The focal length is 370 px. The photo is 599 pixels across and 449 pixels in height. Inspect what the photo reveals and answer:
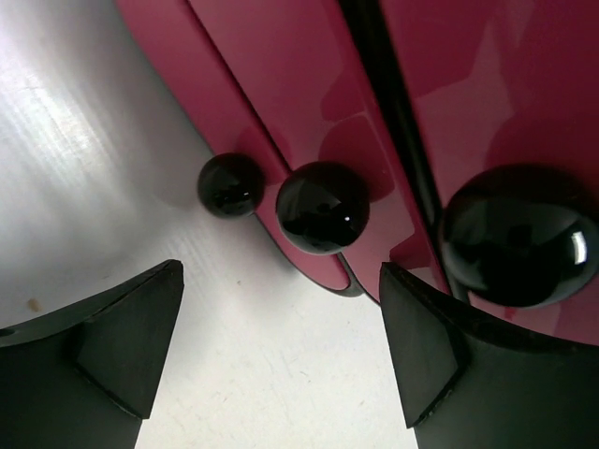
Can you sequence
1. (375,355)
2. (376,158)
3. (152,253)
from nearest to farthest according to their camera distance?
(376,158), (152,253), (375,355)

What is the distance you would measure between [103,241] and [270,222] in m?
0.084

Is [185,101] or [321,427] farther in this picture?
[321,427]

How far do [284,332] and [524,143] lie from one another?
0.679 ft

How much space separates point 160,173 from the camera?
18.0cm

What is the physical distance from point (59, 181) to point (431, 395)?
0.159m

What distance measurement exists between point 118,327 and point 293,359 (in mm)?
188

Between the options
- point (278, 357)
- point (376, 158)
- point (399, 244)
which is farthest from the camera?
point (278, 357)

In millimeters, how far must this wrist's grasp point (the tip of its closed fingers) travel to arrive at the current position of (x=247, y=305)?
89

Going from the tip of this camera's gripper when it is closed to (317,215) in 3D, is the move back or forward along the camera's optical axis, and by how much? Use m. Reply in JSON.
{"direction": "back", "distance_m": 0.033}

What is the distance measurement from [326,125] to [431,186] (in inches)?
1.47

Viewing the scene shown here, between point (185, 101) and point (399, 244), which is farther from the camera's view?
point (185, 101)

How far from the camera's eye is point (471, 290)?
8.4 centimetres

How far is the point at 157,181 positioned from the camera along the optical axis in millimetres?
180

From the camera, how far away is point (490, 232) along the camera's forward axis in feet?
0.244

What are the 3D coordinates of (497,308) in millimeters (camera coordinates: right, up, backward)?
(65, -25, -115)

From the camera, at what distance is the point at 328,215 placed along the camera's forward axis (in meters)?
0.116

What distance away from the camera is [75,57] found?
0.149 meters

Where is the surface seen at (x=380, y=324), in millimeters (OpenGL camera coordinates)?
(79, -87, -331)

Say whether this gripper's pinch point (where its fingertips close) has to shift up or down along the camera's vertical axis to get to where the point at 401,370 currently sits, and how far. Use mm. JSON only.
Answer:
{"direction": "down", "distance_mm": 30}

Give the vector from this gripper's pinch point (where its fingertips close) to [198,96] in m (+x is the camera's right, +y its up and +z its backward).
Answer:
(-0.035, 0.073, -0.007)

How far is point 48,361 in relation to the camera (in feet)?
0.227

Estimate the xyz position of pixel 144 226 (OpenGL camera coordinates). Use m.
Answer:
(-0.072, 0.001, -0.179)

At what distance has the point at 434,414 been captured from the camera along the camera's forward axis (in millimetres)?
91

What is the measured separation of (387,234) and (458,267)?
0.179ft

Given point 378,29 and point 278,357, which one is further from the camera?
point 278,357

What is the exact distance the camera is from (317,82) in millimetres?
105
